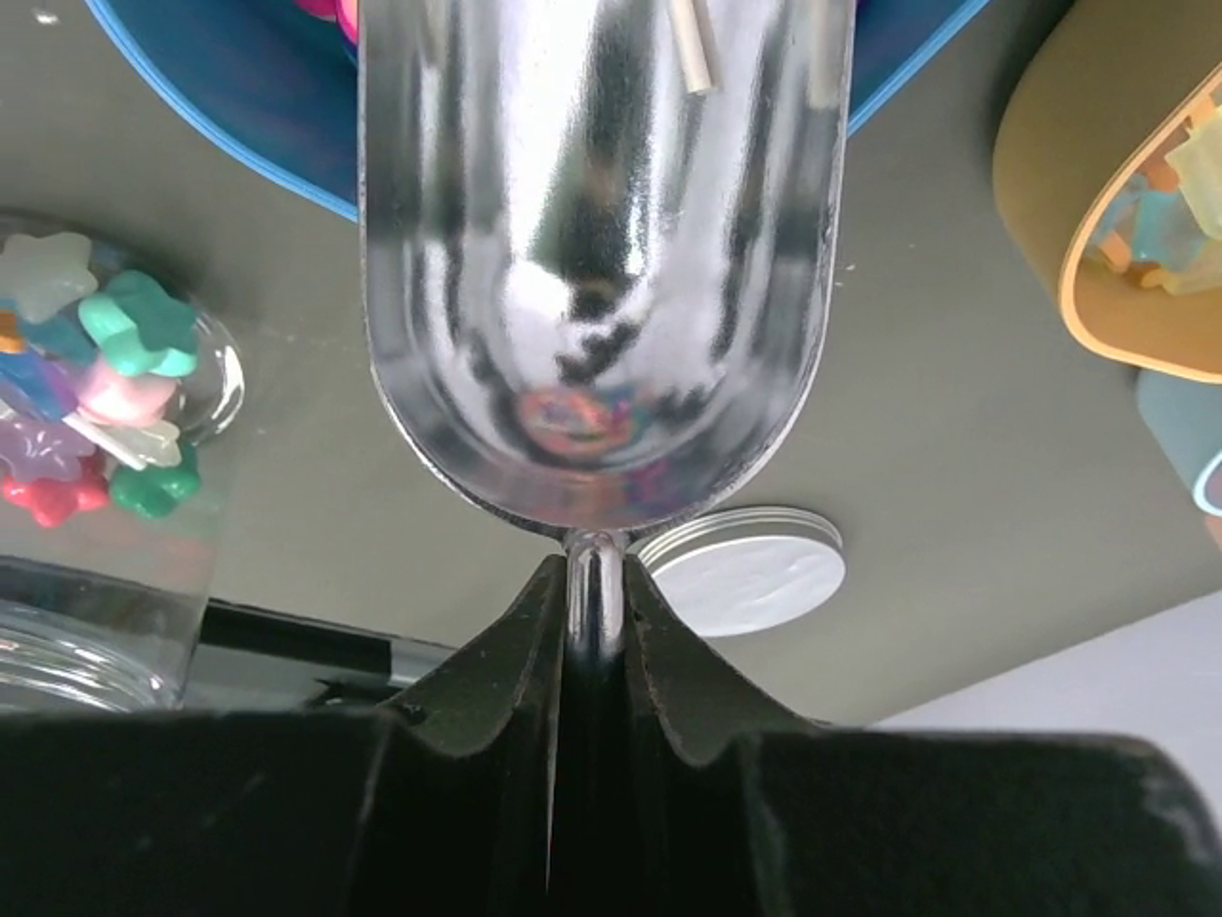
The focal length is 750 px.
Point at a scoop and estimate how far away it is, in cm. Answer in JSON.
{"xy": [600, 180], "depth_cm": 9.7}
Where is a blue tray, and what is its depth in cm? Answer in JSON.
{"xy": [260, 75], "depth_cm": 11.2}
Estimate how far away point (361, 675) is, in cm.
35.4
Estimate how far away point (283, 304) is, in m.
0.18
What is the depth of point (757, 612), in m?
0.32
